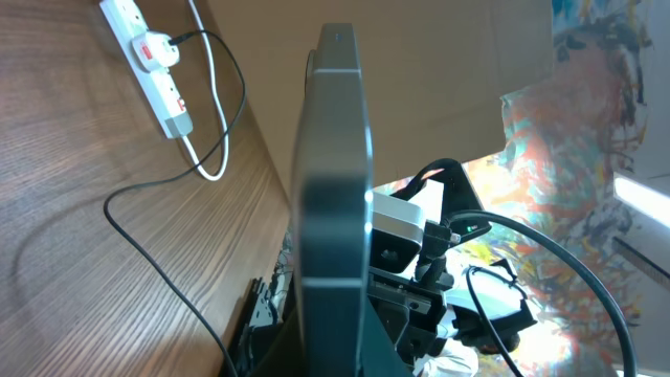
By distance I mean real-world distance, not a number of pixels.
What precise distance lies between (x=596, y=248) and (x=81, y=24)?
10.822ft

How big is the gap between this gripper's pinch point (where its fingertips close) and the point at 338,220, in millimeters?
55

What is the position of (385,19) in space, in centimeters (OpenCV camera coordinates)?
(12.2, -41.2, 81.8)

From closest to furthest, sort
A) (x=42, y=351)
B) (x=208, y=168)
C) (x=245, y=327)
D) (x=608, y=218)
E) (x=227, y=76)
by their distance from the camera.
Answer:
(x=42, y=351) → (x=245, y=327) → (x=208, y=168) → (x=227, y=76) → (x=608, y=218)

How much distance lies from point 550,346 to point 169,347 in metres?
3.641

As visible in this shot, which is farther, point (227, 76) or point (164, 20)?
point (227, 76)

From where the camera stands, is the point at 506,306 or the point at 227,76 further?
the point at 227,76

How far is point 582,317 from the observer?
291.0cm

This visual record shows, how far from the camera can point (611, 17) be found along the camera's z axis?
2.004 metres

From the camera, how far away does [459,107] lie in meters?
0.902

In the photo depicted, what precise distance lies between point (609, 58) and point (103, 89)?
2694mm

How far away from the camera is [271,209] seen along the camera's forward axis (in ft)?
2.904

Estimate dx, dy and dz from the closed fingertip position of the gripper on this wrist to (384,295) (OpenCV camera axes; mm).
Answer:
(31, 32, 115)

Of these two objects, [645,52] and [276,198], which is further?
[645,52]

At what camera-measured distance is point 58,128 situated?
348 mm

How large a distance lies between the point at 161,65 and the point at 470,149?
2.600 feet

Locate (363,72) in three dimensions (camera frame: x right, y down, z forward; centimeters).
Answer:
(7.3, -30.0, 87.3)

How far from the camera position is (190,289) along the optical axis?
1.596ft

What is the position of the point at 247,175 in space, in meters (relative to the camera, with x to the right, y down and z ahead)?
(-0.204, -0.033, 0.788)

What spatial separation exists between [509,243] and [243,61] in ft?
8.227

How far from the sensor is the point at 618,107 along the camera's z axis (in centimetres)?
219.7

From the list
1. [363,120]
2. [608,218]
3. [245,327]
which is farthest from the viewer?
[608,218]

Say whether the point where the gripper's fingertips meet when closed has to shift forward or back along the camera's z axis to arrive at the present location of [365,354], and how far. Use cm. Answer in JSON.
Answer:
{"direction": "back", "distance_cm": 3.3}

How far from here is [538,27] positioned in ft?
2.670

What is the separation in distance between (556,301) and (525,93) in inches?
71.76

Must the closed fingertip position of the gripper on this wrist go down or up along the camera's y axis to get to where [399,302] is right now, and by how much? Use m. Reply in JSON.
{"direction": "down", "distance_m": 0.036}

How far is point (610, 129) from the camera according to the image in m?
2.255
